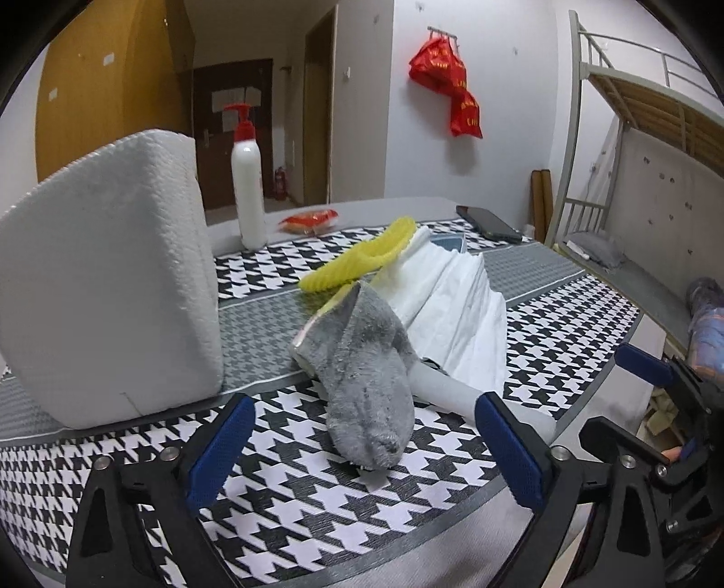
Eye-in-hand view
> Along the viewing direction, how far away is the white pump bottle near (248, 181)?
29.0 cm
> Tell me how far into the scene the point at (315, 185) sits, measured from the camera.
258.2 cm
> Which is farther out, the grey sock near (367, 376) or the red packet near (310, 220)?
The red packet
